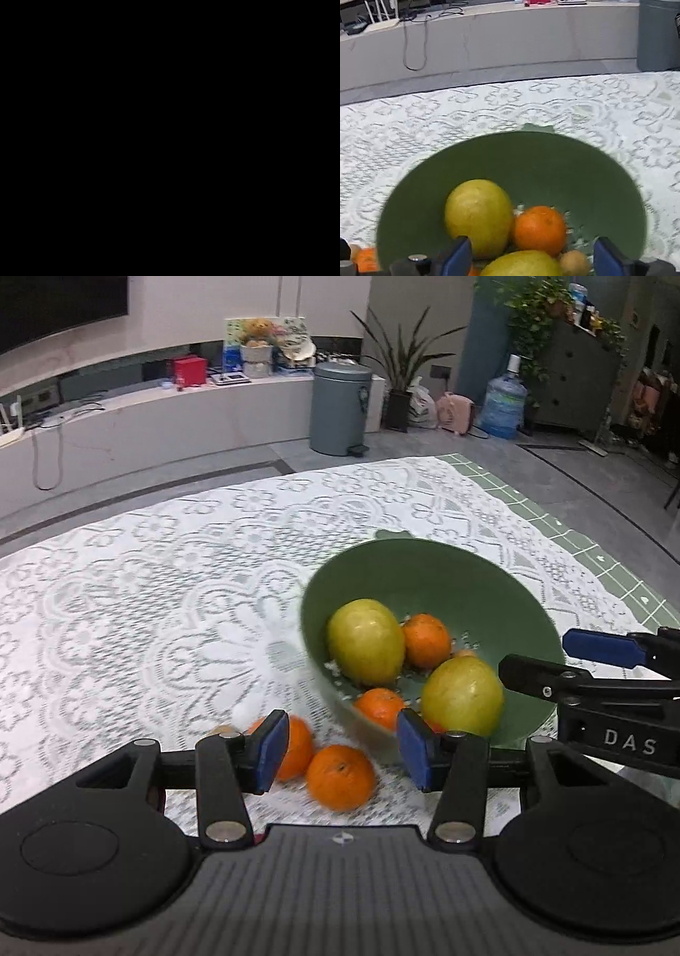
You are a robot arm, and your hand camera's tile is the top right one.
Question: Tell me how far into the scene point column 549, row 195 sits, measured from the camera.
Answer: 30.9 cm.

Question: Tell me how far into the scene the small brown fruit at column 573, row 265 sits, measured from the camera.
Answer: 24.6 cm.

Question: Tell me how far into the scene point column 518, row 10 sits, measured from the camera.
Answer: 159.8 cm.

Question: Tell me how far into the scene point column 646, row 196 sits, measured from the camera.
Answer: 32.7 cm.

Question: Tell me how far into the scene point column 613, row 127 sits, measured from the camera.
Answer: 44.5 cm.

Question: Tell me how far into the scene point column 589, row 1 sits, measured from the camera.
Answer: 165.0 cm.

